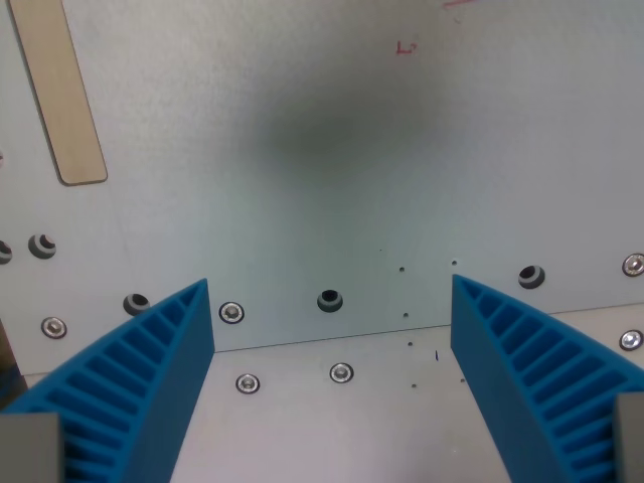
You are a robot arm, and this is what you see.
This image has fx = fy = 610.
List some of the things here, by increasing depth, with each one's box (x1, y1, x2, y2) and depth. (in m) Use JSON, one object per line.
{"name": "wooden strip", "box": [10, 0, 108, 185], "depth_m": 0.361}
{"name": "metal screw", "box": [219, 302, 245, 324], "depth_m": 0.439}
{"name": "metal screw", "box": [41, 317, 67, 339], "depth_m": 0.443}
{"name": "metal screw", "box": [330, 363, 353, 383], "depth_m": 0.463}
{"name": "metal screw", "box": [235, 373, 260, 394], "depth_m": 0.466}

